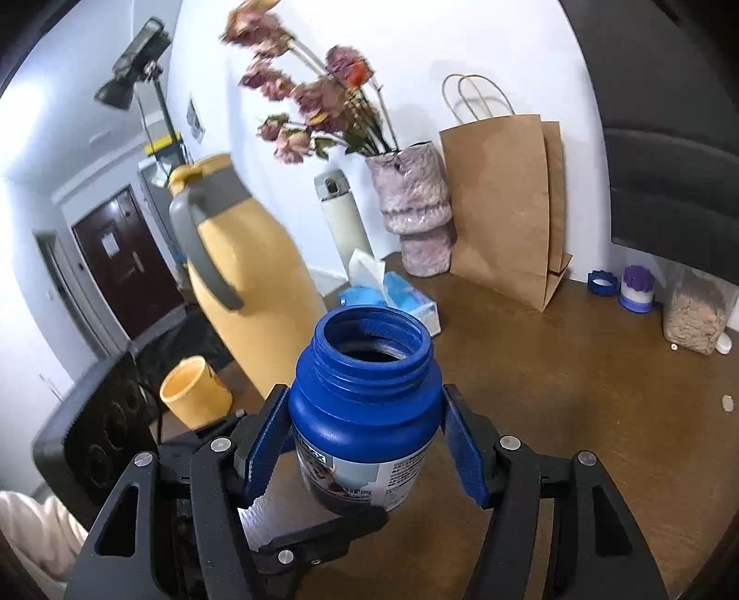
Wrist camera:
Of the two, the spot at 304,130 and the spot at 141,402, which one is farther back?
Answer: My answer is the spot at 304,130.
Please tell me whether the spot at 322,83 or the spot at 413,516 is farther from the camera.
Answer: The spot at 322,83 is further away.
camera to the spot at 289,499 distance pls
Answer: Close to 233mm.
